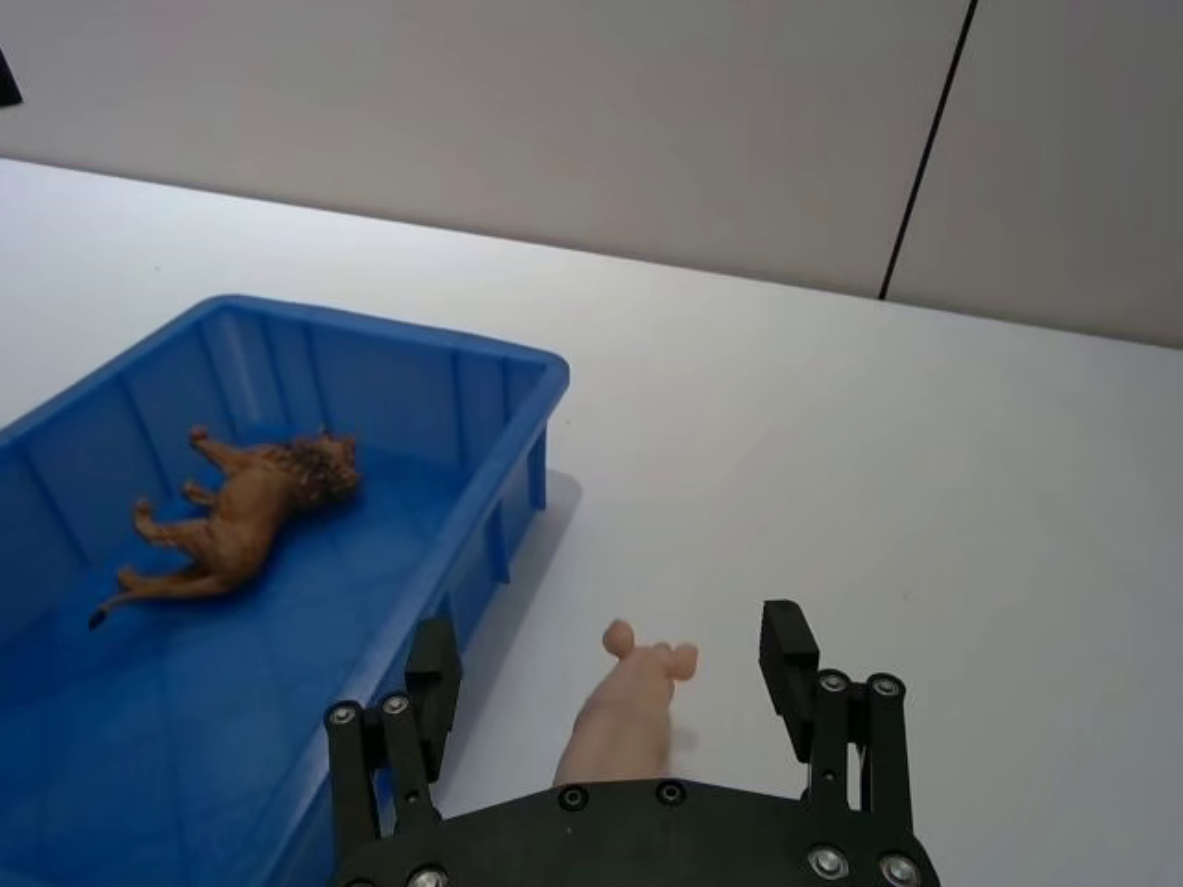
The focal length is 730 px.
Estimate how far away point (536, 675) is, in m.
0.271
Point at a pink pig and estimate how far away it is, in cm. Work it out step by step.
Position in the image: (627, 710)
Edge pixels: (584, 700), (672, 730)
Size in the image = √((672 - 584)² + (730 - 700)²) = 93 px
Real size ≈ 2.7 cm
Depth = focal length × real size / size in the image = 730 × 2.7 / 93 = 21.2 cm
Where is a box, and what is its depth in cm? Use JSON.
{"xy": [372, 328], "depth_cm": 32.7}
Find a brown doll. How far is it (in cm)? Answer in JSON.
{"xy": [243, 520], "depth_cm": 28.9}
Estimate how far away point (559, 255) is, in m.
0.556
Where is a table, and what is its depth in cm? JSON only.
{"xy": [888, 464], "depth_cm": 37.5}
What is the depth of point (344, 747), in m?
0.140
